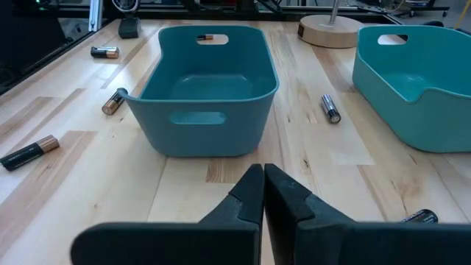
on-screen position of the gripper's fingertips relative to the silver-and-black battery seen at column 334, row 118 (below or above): Below
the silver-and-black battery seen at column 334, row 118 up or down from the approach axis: Down
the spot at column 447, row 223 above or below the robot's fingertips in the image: Below
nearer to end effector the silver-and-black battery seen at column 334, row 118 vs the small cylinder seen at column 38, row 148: The silver-and-black battery
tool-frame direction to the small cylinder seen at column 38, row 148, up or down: Down
